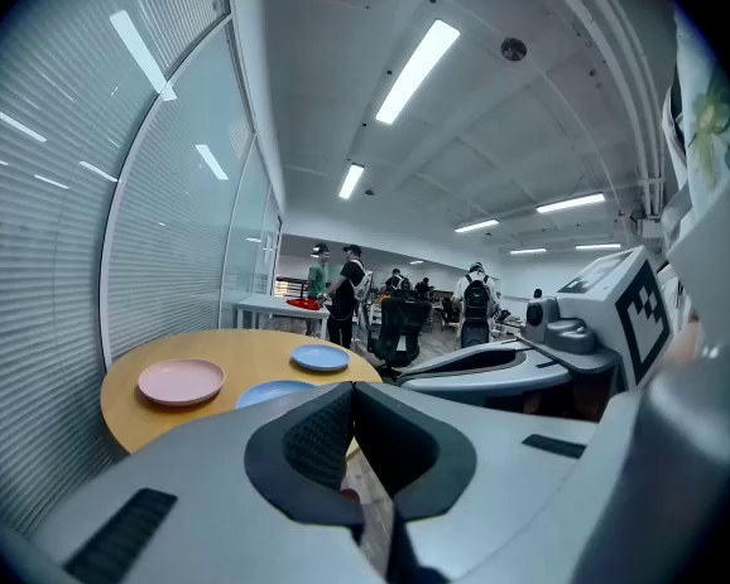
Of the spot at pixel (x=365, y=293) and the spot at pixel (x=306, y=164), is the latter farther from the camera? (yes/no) Yes
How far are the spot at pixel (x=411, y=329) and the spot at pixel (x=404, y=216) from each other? 4.93 meters
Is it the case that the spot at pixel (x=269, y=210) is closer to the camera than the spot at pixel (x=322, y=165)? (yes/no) Yes
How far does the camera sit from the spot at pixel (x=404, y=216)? 5.91 meters
